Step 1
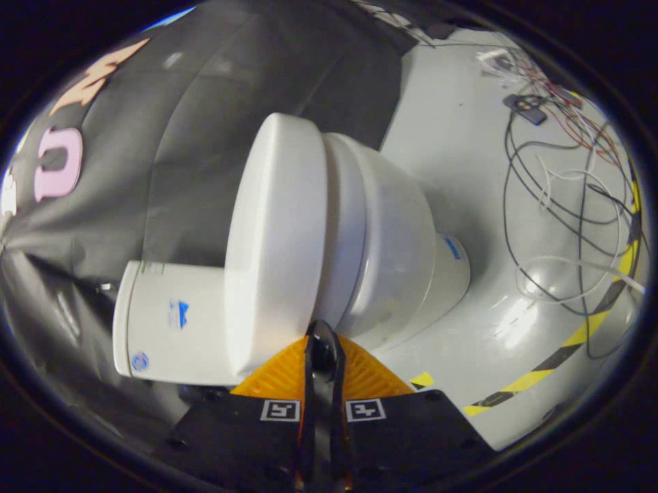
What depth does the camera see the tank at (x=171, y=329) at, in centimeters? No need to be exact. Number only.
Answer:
36
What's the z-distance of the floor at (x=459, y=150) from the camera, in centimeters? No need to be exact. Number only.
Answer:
40
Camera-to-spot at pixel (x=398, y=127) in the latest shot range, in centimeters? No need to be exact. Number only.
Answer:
59
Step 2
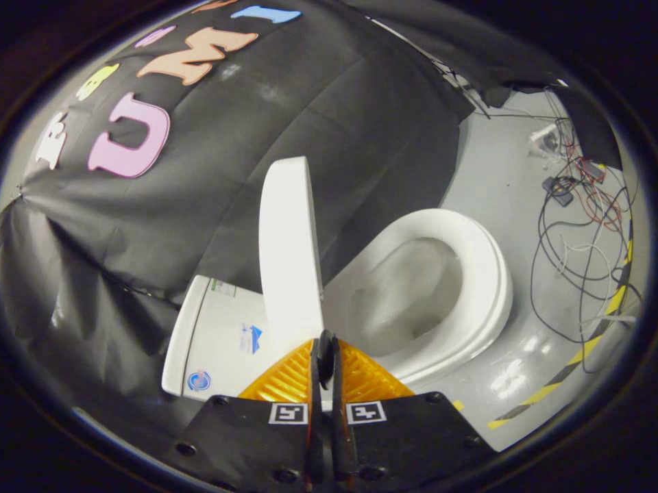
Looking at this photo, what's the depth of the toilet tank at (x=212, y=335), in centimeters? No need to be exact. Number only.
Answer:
37
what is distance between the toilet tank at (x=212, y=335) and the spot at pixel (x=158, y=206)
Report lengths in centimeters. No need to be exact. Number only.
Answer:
48
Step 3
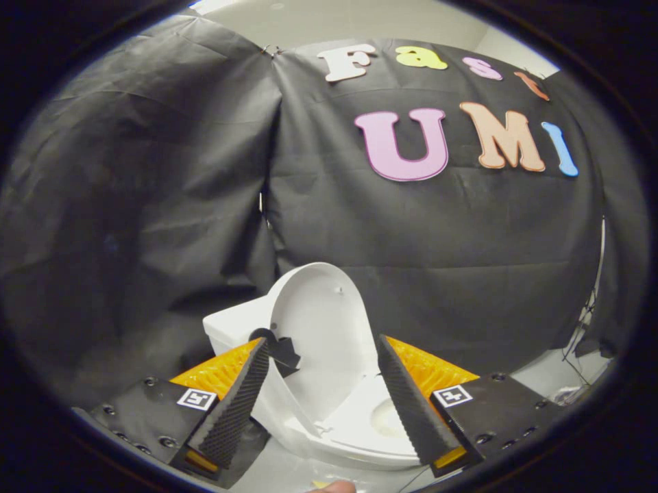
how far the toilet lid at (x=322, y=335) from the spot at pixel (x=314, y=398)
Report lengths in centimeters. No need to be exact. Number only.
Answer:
17
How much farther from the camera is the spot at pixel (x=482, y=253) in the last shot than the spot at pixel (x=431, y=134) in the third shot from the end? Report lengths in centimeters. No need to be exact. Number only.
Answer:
12
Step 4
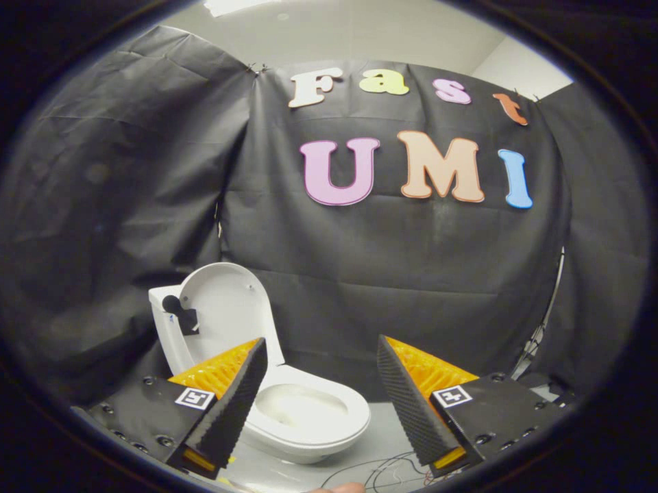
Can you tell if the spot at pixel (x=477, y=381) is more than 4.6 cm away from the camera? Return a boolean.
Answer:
True
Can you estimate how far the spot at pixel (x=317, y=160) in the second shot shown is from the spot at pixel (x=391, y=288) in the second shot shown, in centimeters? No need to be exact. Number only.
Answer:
46
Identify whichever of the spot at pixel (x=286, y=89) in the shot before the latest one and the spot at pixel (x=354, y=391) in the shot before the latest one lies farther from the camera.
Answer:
spot at pixel (x=286, y=89) in the shot before the latest one
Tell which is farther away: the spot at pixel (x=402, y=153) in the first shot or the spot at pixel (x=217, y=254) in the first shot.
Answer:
spot at pixel (x=217, y=254) in the first shot
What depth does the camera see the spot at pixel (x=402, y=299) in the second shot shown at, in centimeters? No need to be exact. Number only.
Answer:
48
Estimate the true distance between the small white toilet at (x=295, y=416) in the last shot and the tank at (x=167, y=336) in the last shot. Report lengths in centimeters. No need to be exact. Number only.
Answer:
46
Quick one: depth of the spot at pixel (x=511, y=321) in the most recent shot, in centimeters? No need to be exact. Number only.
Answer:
64
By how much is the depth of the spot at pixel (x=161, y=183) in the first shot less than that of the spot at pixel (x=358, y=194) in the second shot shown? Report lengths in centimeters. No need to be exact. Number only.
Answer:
22
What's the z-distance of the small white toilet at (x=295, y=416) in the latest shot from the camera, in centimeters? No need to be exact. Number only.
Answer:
48
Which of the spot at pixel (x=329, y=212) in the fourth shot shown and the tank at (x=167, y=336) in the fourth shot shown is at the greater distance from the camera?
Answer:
spot at pixel (x=329, y=212) in the fourth shot shown
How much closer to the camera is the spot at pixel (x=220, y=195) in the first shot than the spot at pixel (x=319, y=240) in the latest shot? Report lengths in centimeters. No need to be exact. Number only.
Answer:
21
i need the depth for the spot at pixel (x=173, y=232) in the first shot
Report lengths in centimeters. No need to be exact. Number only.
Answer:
60
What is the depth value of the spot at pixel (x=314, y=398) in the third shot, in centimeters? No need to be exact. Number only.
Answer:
39
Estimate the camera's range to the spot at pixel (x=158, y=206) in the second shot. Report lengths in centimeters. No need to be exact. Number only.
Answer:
54
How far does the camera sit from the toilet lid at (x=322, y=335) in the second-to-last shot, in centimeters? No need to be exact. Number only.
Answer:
48
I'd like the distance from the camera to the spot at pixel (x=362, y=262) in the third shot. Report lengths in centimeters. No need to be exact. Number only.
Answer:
74
